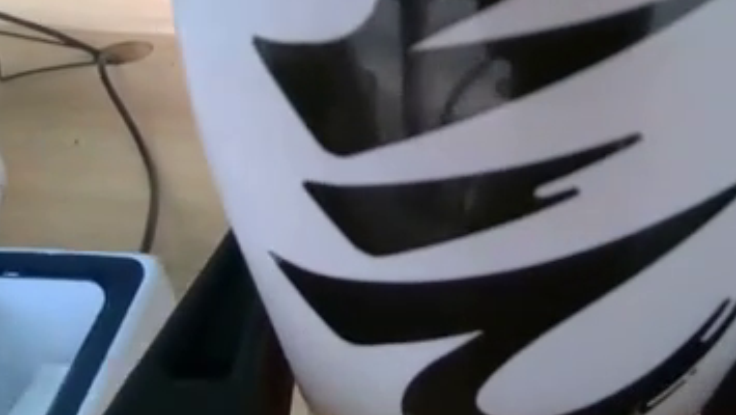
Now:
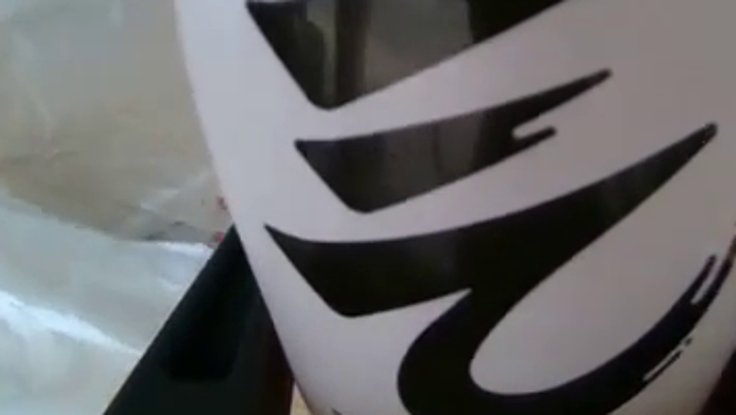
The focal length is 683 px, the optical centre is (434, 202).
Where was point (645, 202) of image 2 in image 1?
moved
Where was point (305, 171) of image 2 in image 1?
moved
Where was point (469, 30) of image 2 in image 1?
moved
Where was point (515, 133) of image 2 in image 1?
moved
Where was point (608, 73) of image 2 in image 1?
moved
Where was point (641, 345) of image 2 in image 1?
on the gripper
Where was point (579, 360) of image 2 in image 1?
moved
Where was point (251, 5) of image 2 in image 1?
on the gripper
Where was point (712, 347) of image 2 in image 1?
on the gripper
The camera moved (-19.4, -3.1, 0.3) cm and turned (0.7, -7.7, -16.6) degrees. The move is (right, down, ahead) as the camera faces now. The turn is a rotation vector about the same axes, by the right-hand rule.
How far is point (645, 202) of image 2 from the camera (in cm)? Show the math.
Match in image 1: it moved, so can't triangulate
Depth by eye ≈ 6.2 cm
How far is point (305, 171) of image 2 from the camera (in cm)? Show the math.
Match in image 1: it moved, so can't triangulate
Depth by eye ≈ 6.5 cm
